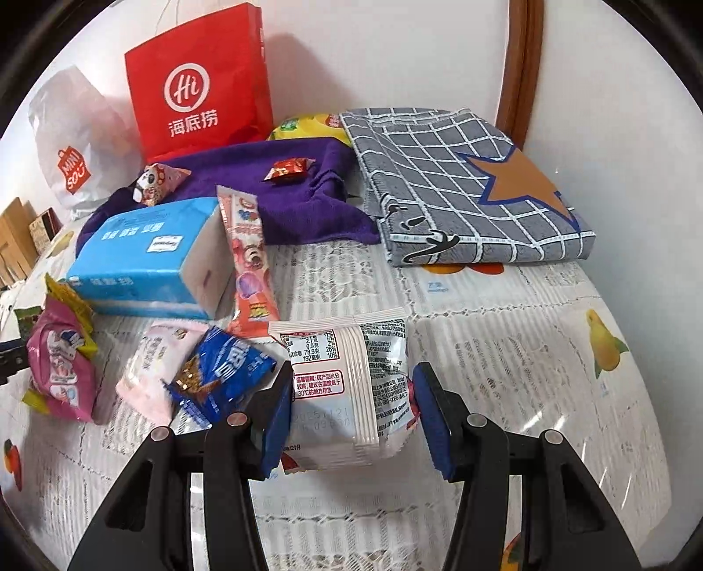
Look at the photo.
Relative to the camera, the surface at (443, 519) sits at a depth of 9.7 cm.
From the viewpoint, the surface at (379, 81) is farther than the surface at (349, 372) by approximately 27.4 cm.
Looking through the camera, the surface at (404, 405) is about 11.2 cm away.
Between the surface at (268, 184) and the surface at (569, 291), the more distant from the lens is the surface at (268, 184).
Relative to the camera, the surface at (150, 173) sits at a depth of 25.6 cm.
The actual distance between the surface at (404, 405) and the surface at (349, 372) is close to 3.1 cm.
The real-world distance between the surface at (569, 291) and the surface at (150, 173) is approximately 51.5 cm.
